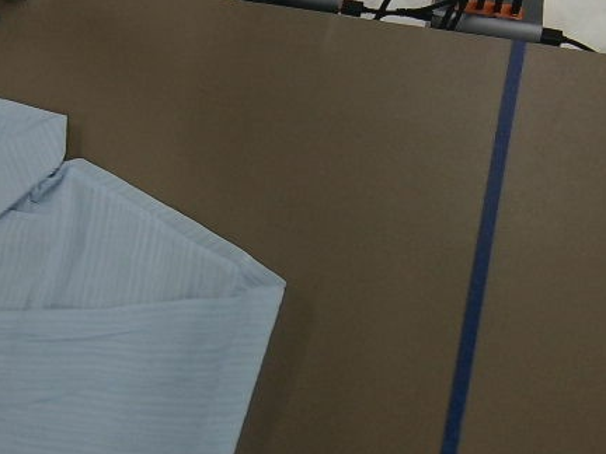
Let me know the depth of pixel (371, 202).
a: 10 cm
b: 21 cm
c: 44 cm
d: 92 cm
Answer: c
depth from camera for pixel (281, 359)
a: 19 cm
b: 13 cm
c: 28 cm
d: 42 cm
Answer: d
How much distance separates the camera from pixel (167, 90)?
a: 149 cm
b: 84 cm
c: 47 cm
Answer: c
